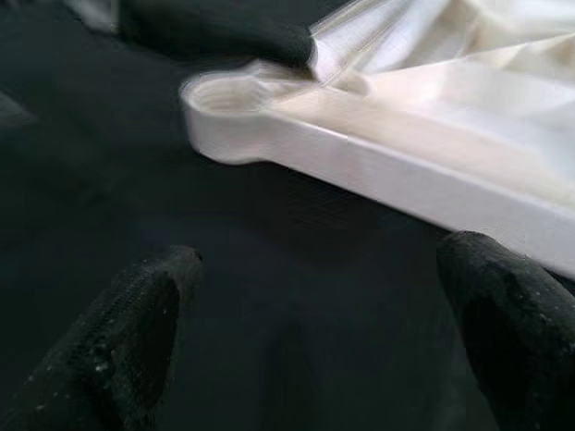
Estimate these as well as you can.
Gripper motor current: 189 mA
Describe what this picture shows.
A blurry white frame-like part with a round hollow at its corner lies on a dark surface, with a dark rod-shaped thing above it and two dark gripper fingers in the lower corners.
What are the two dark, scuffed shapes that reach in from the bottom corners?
Gripper fingers
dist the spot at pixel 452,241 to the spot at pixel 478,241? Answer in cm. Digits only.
0.7
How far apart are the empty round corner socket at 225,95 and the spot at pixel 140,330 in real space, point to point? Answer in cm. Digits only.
20.1
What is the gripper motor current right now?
The gripper motor current is 189 mA.
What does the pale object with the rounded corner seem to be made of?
Probably plastic
